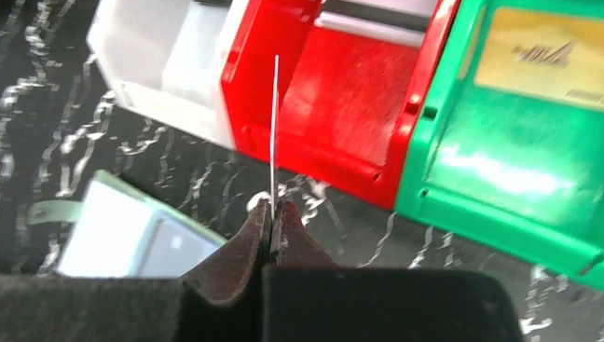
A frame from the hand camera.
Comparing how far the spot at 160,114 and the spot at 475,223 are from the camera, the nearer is the spot at 475,223.
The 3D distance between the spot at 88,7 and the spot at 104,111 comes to 113 millimetres.
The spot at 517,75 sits 260 millimetres from the camera.
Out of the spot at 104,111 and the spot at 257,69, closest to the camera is the spot at 257,69.
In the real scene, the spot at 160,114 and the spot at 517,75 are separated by 257 millimetres, point to point.
